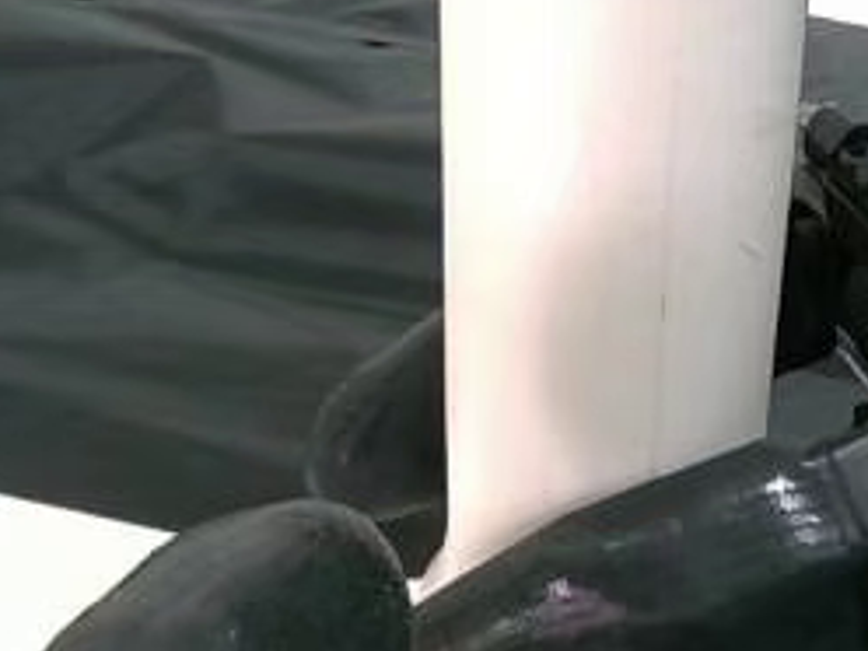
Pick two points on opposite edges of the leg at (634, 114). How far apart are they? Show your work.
Actual size ≈ 3.7 cm
Edge pixels: (445, 110), (791, 119)
Size in the image = √((791 − 445)² + (119 − 110)²) = 346 px
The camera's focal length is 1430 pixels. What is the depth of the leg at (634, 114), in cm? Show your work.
Distance from the camera = focal length × actual size / size in the image = 1430 × 3.7 / 346 = 15.3 cm
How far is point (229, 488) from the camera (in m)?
0.282
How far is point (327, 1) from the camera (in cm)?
55.6
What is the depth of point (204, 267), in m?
0.364
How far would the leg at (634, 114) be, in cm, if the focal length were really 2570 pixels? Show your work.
Distance from the camera = focal length × actual size / size in the image = 2570 × 3.7 / 346 = 27.5 cm
